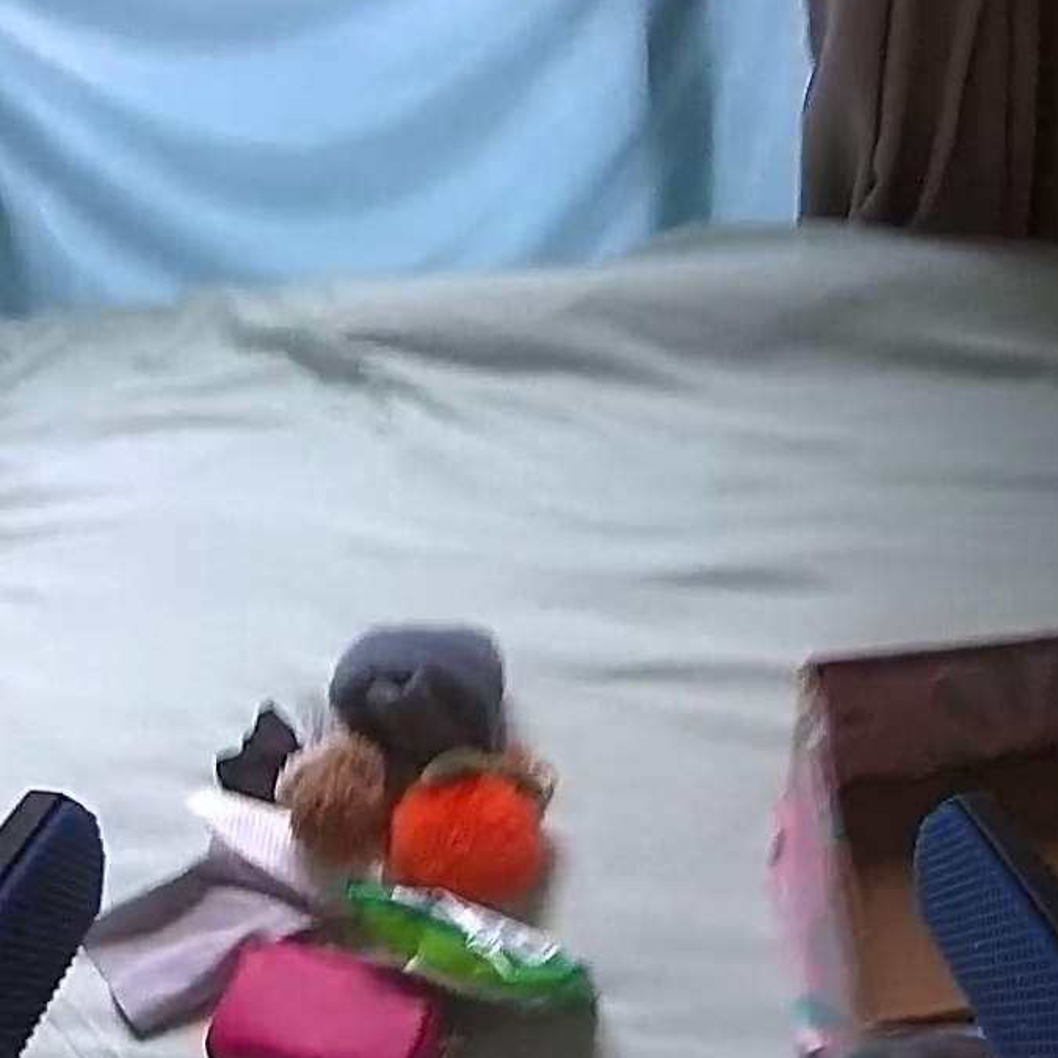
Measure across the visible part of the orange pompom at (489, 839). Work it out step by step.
Real span ~ 7.5 cm
Edges: (394, 814), (546, 854)
Apparent span = sqrt((546 - 394)**2 + (854 - 814)**2) = 157 px
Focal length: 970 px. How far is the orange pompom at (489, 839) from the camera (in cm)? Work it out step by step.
Depth = focal length * real span / apparent span = 970 * 7.5 / 157 = 46.3 cm
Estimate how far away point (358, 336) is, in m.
0.786
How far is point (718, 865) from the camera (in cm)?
45.4
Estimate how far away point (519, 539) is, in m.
0.636
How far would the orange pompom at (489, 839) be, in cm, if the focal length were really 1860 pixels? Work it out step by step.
Depth = focal length * real span / apparent span = 1860 * 7.5 / 157 = 88.9 cm
